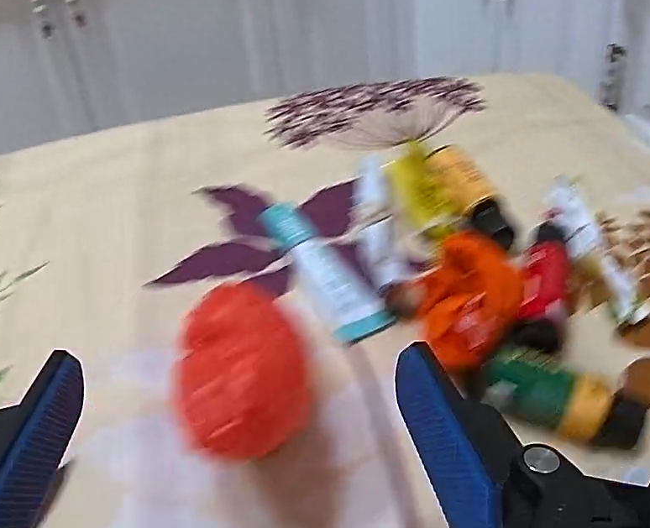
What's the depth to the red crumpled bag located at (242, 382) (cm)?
Approx. 13.5 cm
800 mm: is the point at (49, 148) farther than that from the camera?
No
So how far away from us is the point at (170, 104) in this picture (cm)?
Approx. 108.8 cm
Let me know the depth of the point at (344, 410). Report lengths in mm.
Approx. 199 mm
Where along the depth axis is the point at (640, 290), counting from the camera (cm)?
Approx. 22.9 cm
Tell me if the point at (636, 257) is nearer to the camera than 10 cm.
No
